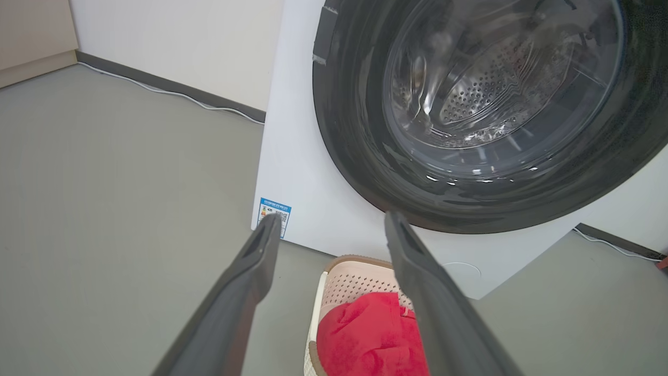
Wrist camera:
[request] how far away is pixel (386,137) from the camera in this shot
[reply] about 0.44 metres
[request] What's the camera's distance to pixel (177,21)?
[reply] about 1.07 metres
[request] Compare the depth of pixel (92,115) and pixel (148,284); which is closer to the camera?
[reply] pixel (148,284)
